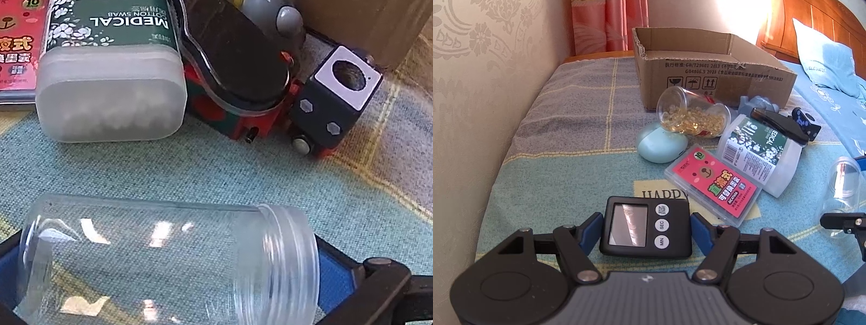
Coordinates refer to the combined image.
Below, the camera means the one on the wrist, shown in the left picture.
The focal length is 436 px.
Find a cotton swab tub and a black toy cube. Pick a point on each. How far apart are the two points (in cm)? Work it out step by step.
Cotton swab tub: pixel (110, 60), depth ≈ 17.5 cm
Black toy cube: pixel (338, 94), depth ≈ 17.3 cm
Offset in the image plane ≈ 9.6 cm
Depth offset = 17.5 − 17.3 = 0.2 cm
Distance = √(offset in the image plane² + depth offset²) = √(9.6² + 0.2²) = 9.6 cm
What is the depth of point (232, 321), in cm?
11.8
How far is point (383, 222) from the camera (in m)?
0.196
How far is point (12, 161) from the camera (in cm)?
19.1
